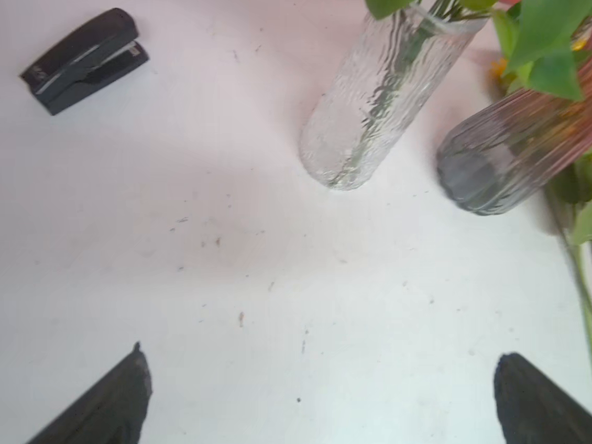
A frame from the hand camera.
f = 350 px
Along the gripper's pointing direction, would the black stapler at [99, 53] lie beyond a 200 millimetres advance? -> yes
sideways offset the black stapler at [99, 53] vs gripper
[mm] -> left by 191 millimetres
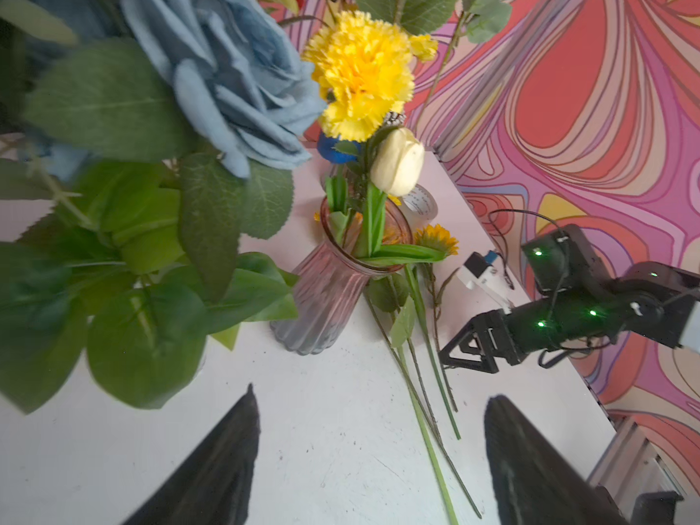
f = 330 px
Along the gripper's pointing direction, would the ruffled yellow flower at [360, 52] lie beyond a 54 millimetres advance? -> yes
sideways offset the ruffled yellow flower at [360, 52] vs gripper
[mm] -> left by 5 millimetres
